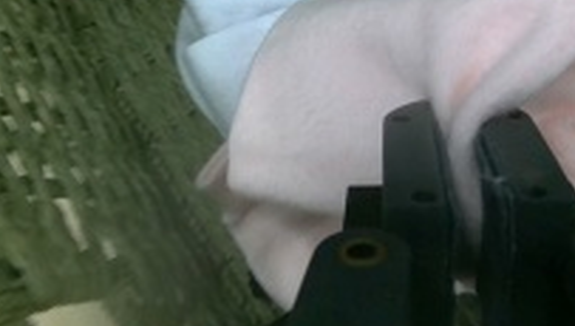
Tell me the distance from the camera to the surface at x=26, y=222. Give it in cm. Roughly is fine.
roughly 16 cm
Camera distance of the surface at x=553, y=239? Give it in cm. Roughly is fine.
roughly 7 cm
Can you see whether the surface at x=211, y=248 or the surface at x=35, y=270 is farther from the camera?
the surface at x=211, y=248
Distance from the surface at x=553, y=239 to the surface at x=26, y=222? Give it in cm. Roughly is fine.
roughly 12 cm
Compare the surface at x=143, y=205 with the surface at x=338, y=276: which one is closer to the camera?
the surface at x=338, y=276
